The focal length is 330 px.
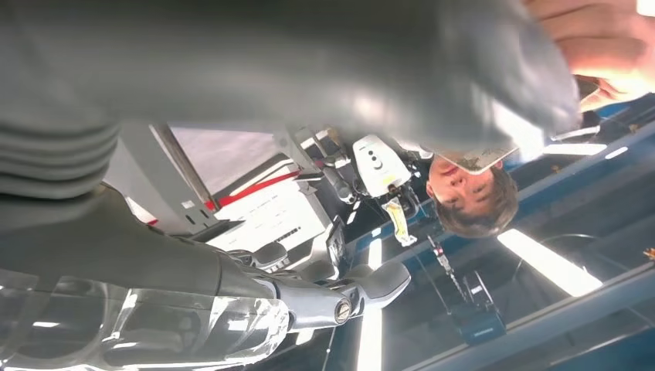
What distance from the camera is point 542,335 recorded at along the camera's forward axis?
2139 millimetres

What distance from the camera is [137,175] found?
1.256 m

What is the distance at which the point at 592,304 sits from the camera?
207.4 centimetres

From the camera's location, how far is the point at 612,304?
205.1cm

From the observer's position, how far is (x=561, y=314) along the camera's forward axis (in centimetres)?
211.1
